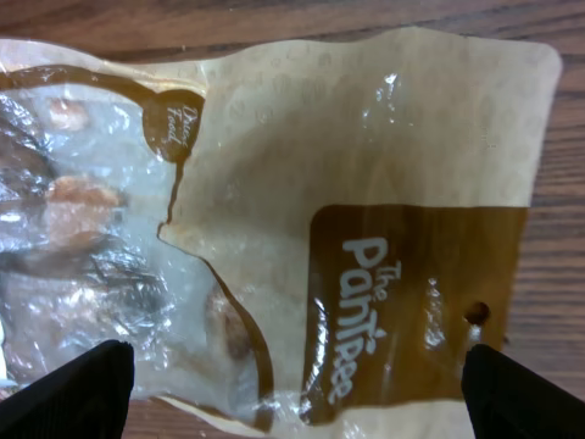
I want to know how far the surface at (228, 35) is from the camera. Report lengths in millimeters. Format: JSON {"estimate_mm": 122}
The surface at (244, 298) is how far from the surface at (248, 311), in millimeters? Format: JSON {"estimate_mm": 4}
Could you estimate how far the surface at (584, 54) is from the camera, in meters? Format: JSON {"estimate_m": 0.104}
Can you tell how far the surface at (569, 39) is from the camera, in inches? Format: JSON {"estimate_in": 4.1}
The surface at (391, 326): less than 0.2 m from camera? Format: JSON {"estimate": true}
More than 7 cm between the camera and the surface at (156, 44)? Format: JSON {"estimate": true}
